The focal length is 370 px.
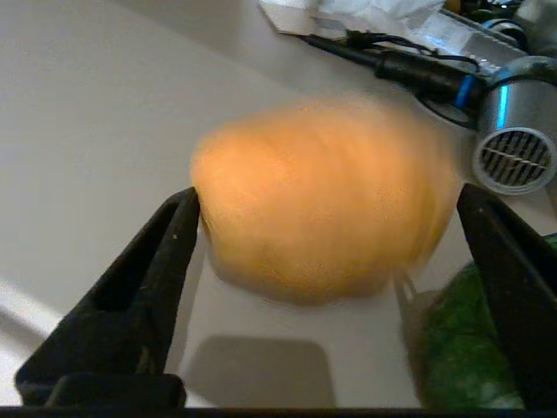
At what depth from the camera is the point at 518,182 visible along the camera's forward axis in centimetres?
27.2

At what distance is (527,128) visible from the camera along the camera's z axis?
248 millimetres

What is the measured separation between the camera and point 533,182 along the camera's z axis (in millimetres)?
267

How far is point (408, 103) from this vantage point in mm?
326

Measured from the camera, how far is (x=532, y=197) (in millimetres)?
292

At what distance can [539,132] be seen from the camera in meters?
0.246

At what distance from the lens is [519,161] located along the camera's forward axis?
0.262 m

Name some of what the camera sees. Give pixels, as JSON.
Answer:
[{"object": "potato", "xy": [321, 198]}]

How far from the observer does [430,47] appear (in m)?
0.358
